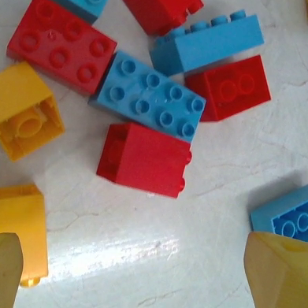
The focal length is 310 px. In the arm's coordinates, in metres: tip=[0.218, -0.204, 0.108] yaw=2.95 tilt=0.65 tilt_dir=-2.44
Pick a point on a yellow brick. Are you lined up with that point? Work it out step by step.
Yellow brick: pixel (8, 217)
Spot straight below the gripper: (62, 199)
Offset right in the image ≈ -0.031 m
Offset up in the image ≈ 0.000 m
Image right, in the arm's axes = (cos(yaw), sin(yaw)) = (cos(2.95), sin(2.95)) = (-0.982, 0.190)
Image up, in the arm's axes = (-sin(yaw), cos(yaw)) = (-0.190, -0.982)
Move = offset right × image right + offset up × image up = -0.031 × (-0.982, 0.190) + 0.000 × (-0.190, -0.982) = (0.030, -0.006) m
Target = tip + move = (0.218, -0.204) + (0.030, -0.006) = (0.248, -0.210) m
Distance to move = √(0.030² + (-0.006)²) = 0.031 m
Lined up (within 0.02 m)? 0.031 ≥ 0.02, so no
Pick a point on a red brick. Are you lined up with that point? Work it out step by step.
Red brick: pixel (144, 159)
Spot straight below the gripper: (62, 199)
Offset right in the image ≈ 0.034 m
Offset up in the image ≈ 0.024 m
Image right, in the arm's axes = (cos(yaw), sin(yaw)) = (cos(2.95), sin(2.95)) = (-0.982, 0.190)
Image up, in the arm's axes = (-sin(yaw), cos(yaw)) = (-0.190, -0.982)
Move = offset right × image right + offset up × image up = 0.034 × (-0.982, 0.190) + 0.024 × (-0.190, -0.982) = (-0.038, -0.017) m
Target = tip + move = (0.218, -0.204) + (-0.038, -0.017) = (0.180, -0.221) m
Distance to move = √((-0.038)² + (-0.017)²) = 0.042 m
Lined up (within 0.02 m)? 0.042 ≥ 0.02, so no
